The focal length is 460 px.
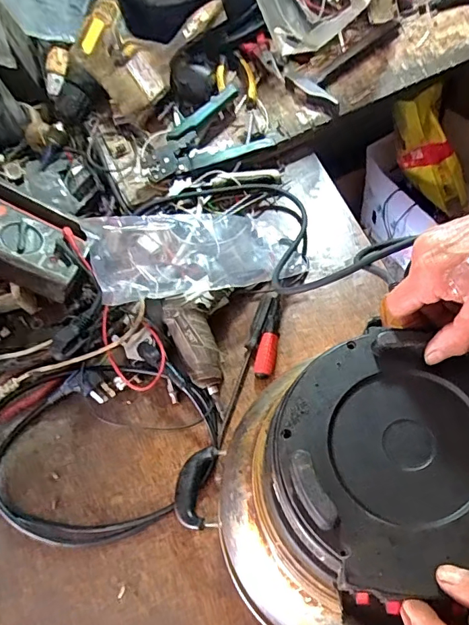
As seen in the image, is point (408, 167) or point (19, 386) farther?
point (408, 167)

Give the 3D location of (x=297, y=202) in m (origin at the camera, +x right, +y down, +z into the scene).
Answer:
(0.100, -0.151, 0.696)

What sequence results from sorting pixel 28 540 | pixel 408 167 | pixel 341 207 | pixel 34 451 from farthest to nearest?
1. pixel 408 167
2. pixel 341 207
3. pixel 34 451
4. pixel 28 540

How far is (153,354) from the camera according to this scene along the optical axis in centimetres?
57.8

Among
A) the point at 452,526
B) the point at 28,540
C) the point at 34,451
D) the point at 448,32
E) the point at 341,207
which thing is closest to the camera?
the point at 452,526

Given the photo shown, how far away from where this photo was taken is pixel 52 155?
0.81 metres

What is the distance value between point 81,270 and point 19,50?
1.327ft

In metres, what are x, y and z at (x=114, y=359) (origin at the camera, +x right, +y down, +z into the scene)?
(-0.146, 0.069, 0.621)

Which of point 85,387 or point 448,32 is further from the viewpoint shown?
point 448,32

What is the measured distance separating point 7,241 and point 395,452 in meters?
0.54

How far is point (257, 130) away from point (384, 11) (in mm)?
325

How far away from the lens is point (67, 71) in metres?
0.81

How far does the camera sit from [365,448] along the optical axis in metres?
0.31

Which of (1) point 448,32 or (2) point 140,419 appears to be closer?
(2) point 140,419

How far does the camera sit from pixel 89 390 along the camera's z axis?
585mm

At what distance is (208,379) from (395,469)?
30.3 cm

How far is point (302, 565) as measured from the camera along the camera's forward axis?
1.050 feet

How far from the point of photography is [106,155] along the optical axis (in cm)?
78.3

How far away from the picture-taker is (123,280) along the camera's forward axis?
0.57 m

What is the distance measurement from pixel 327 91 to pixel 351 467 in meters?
0.64

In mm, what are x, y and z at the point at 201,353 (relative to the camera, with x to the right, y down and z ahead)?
(-34, 56, 566)

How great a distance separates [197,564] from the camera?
48.4 cm

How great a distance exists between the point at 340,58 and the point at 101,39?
1.169 feet
